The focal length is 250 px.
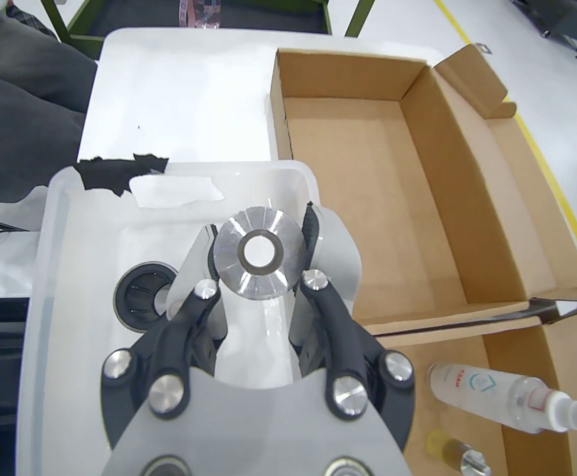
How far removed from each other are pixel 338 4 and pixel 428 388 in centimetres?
214.9

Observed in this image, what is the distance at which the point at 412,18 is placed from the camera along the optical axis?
163.1 centimetres

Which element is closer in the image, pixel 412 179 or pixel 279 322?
pixel 279 322

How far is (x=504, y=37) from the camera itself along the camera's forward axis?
189.0 cm

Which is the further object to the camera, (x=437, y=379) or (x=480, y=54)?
(x=480, y=54)

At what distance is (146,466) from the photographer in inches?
1.79

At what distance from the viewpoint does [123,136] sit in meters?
0.28

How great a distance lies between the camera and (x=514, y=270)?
0.805 feet

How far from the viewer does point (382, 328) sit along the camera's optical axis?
7.90 inches

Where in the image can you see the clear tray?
(48, 272)

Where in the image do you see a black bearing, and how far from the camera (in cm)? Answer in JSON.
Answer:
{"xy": [143, 296], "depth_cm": 17.4}

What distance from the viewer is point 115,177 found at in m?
0.17

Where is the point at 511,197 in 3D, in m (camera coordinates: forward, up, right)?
(0.321, 0.053, 0.292)

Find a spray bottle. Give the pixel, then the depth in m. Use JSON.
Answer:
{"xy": [492, 393], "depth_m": 0.191}

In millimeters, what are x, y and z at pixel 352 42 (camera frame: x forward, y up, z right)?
(410, 344, 113)

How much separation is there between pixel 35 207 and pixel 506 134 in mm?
1292

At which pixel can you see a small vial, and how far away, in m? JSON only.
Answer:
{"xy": [460, 456], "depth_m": 0.206}

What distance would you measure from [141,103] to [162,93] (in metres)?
0.03

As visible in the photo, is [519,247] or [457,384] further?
[519,247]

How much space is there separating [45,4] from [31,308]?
0.66m

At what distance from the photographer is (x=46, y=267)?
141 millimetres
